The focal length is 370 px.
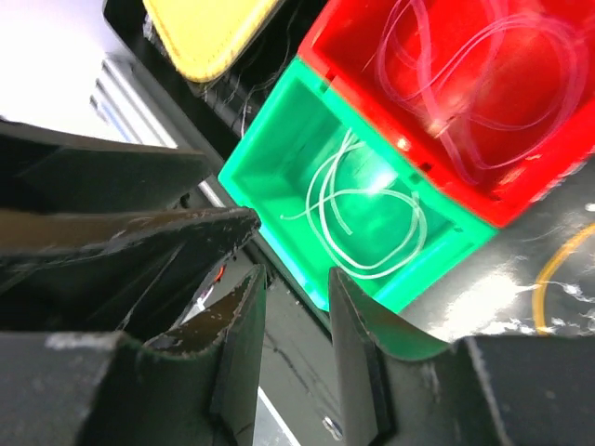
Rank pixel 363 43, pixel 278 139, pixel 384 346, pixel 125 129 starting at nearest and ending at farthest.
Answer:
pixel 384 346, pixel 363 43, pixel 278 139, pixel 125 129

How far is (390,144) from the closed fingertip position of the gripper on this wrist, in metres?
0.120

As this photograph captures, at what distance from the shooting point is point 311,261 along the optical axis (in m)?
0.290

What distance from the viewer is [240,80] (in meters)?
0.386

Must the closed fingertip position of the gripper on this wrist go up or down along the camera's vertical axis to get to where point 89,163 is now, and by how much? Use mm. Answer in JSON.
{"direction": "up", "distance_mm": 44}

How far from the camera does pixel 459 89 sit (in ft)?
0.882

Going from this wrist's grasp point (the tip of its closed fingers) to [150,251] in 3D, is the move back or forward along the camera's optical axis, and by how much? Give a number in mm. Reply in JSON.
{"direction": "back", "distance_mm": 26}

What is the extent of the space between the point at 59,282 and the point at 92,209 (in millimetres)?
56

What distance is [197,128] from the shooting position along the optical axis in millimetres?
416

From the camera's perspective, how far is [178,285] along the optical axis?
0.460 feet

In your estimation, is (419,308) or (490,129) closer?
(490,129)

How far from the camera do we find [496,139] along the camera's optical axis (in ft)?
0.849

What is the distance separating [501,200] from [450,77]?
0.106 m

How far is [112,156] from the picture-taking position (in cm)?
14.7

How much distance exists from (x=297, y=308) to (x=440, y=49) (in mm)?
267

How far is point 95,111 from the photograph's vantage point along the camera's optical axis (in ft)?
1.794

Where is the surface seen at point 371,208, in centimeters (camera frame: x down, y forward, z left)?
(-1.6, 32.0, -6.2)

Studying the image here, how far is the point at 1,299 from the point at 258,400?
38.1cm

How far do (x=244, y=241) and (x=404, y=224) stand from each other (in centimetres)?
18.8

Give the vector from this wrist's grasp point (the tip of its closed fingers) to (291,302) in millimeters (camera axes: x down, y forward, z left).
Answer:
(60, 234, 8)

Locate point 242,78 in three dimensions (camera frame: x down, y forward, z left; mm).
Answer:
(-158, 385, 63)

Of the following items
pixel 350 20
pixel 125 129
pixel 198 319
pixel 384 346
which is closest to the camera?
pixel 384 346

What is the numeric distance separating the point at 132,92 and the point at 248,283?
18.74 inches

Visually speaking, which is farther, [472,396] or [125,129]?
[125,129]

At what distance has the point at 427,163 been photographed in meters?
0.217

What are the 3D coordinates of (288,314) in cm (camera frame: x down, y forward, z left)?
(9.3, 38.7, 1.3)

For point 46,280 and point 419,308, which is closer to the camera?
point 46,280
